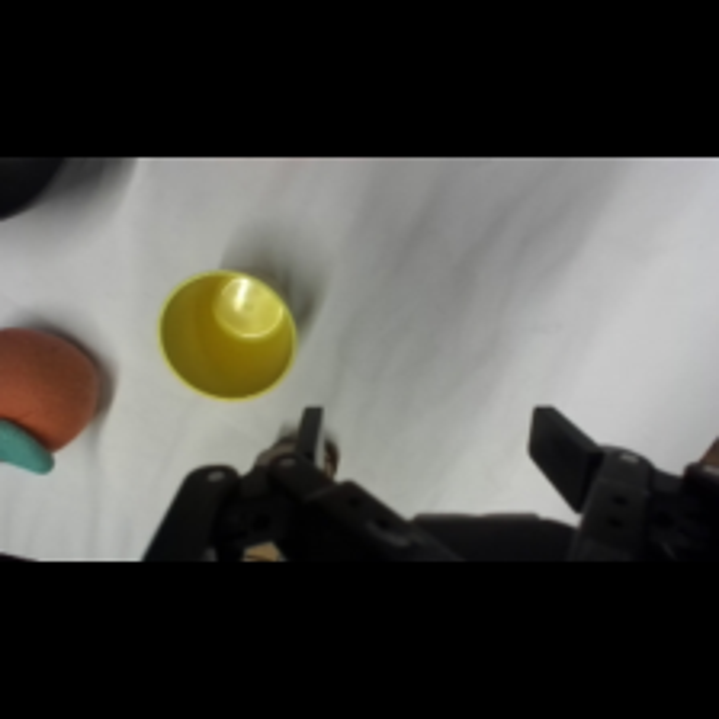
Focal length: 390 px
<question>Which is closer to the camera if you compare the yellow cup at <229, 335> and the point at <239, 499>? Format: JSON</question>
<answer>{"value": "point at <239, 499>"}</answer>
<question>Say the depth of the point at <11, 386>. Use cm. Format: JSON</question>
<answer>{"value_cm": 24.1}</answer>
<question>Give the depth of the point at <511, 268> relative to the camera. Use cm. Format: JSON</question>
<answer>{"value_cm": 30.3}</answer>
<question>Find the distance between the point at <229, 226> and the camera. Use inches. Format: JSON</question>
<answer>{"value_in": 10.9}</answer>
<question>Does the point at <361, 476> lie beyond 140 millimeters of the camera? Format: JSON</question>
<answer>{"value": true}</answer>
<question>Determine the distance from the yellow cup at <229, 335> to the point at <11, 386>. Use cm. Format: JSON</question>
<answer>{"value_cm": 13.4}</answer>
